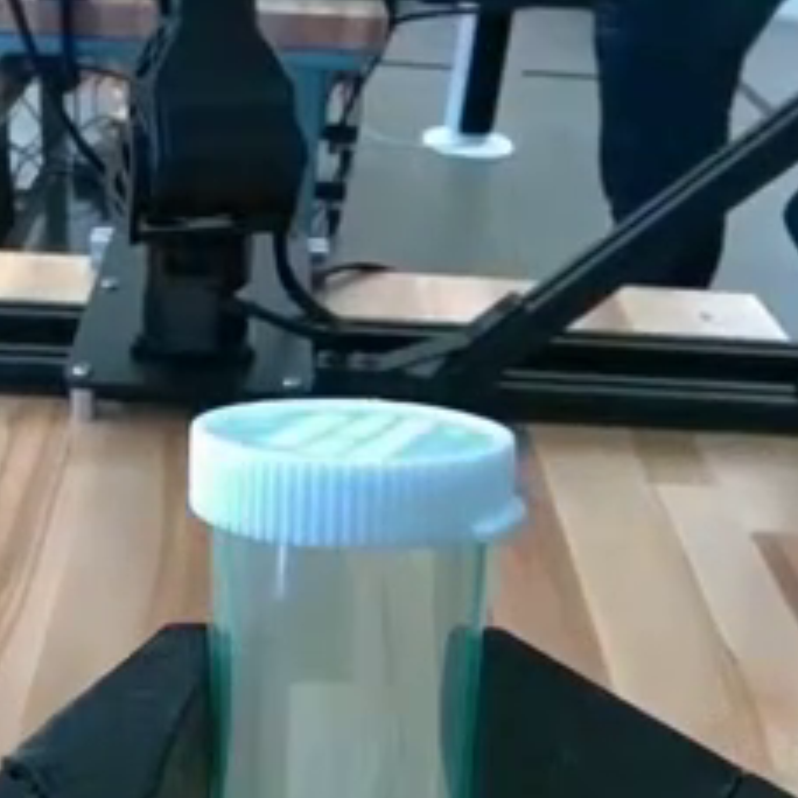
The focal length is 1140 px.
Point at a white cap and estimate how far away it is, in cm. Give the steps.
Pixel: (337, 474)
Endpoints: (190, 474), (516, 474)
Apparent size = 516 − 190 = 326 px
Real size ≈ 2.7 cm
Distance from the camera = focal length × real size / apparent size = 1140 × 2.7 / 326 = 9.4 cm
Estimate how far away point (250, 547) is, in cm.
9.3
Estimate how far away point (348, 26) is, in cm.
137.7
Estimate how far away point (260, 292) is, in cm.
59.2
